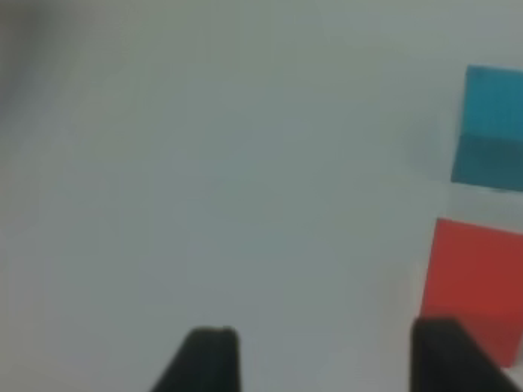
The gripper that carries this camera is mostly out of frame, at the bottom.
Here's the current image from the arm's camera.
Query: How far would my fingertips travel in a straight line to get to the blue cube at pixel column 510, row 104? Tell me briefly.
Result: approx 31.0cm
